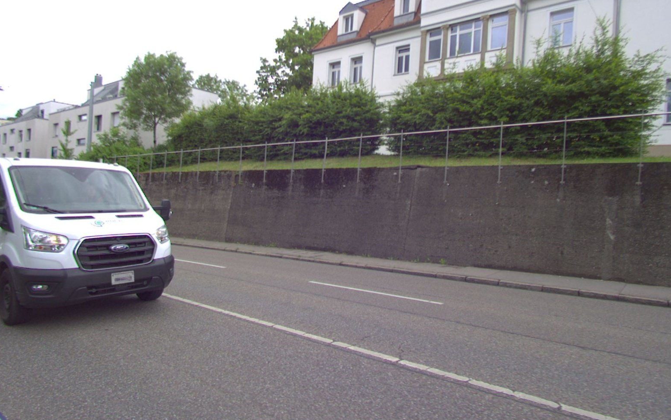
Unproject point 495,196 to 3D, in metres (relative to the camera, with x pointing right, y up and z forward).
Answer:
(4.16, 0.36, 11.34)

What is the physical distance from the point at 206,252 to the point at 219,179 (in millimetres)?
4598

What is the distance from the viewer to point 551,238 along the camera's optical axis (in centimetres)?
1041

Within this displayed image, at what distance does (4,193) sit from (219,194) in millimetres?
12780

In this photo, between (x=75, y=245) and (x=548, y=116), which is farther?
(x=548, y=116)

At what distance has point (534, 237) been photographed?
10.6 meters

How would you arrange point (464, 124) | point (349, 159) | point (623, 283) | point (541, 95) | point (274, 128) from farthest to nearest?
1. point (274, 128)
2. point (349, 159)
3. point (464, 124)
4. point (541, 95)
5. point (623, 283)

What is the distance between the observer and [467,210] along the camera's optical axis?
11792 mm

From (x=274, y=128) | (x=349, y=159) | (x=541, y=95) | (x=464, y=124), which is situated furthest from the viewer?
(x=274, y=128)

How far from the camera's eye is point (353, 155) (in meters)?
18.2

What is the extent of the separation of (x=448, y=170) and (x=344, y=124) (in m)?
6.58

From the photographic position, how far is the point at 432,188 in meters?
12.5

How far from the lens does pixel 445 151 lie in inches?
600

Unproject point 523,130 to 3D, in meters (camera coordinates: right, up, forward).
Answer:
(5.87, 2.42, 13.52)

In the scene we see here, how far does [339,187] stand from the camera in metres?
14.7

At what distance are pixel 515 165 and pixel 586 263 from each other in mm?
3685

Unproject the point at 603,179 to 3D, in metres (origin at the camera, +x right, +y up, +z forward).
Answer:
(6.06, 0.67, 9.93)

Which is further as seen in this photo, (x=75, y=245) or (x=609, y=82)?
(x=609, y=82)

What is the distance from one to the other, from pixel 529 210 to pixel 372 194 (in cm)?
473

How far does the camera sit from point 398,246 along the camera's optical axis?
1294 cm

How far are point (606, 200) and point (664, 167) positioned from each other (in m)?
1.23

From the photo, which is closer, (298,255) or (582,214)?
(582,214)

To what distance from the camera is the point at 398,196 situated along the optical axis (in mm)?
13168
